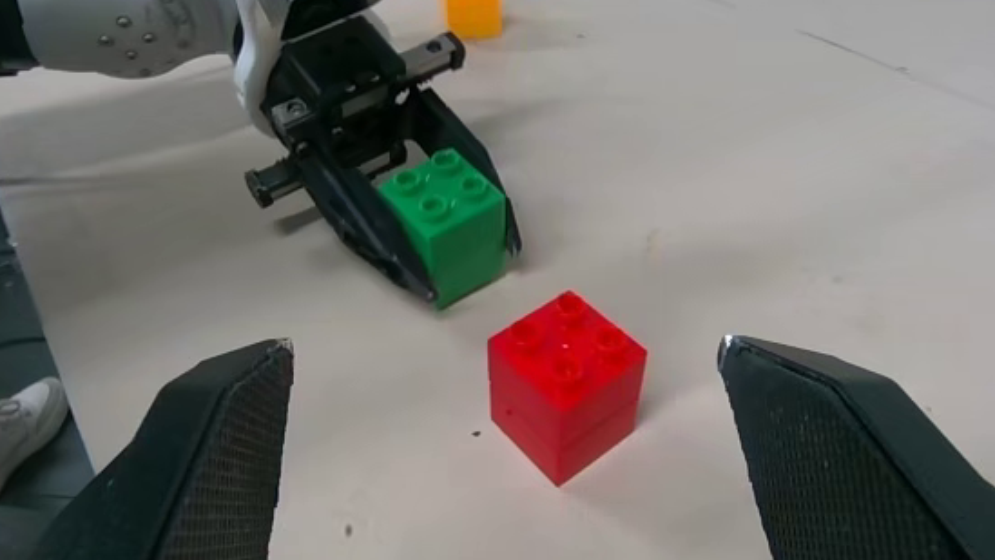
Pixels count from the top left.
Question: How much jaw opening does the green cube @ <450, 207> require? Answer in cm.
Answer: 3.3

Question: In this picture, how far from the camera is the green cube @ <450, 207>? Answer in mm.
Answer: 231

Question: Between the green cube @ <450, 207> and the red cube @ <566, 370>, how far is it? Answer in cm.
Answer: 7.3

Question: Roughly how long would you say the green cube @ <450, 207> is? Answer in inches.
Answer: 1.9

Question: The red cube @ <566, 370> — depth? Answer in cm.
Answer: 18.1

